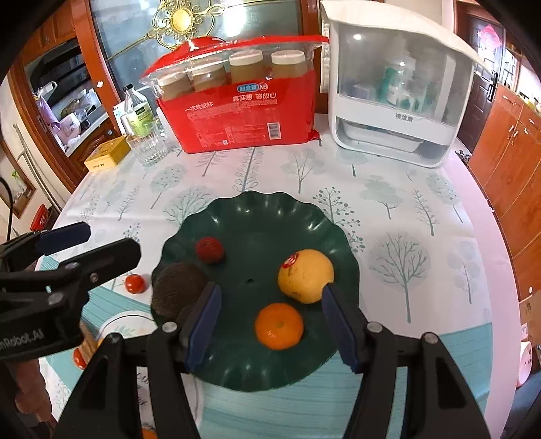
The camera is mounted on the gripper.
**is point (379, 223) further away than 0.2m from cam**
yep

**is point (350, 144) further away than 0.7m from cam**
nope

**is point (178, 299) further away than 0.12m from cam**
yep

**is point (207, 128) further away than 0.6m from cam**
nope

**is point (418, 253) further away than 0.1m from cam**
yep

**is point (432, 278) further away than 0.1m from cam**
yep

